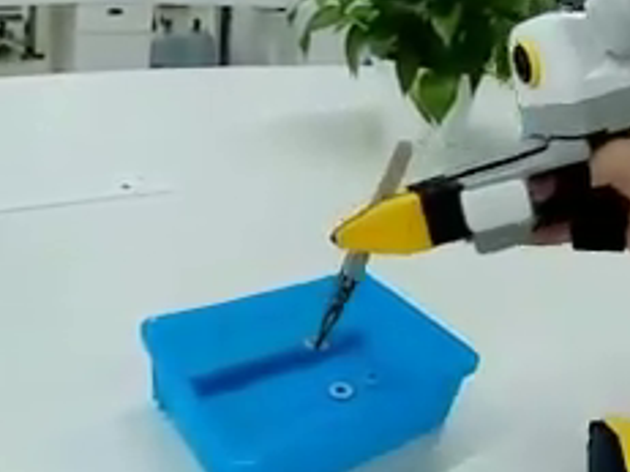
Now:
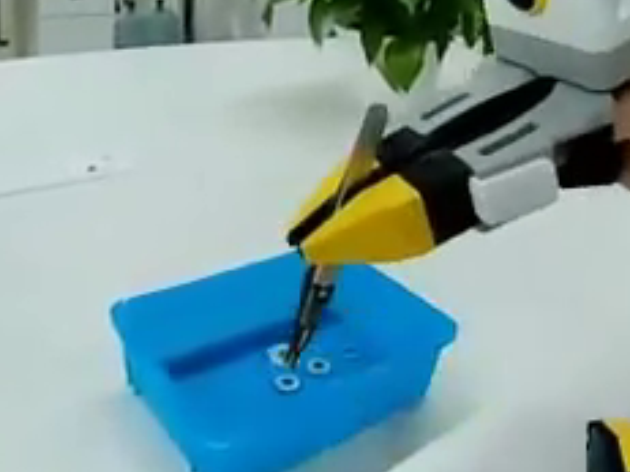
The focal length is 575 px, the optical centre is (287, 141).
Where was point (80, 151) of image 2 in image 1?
[114, 169]
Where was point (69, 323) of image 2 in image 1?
[98, 338]
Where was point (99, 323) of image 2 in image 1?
[128, 339]
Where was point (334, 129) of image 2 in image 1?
[367, 158]
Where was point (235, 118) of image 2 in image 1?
[269, 143]
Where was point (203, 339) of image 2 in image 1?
[229, 359]
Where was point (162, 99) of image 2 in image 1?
[197, 121]
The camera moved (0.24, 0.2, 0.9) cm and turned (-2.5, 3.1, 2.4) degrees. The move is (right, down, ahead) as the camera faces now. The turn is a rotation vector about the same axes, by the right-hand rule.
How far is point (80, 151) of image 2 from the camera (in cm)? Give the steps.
Match in image 1: (114, 169)
Lens distortion: too large to triangulate
Depth: about 63.2 cm
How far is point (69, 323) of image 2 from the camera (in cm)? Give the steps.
Match in image 1: (98, 338)
Lens distortion: too large to triangulate
Depth: about 35.8 cm
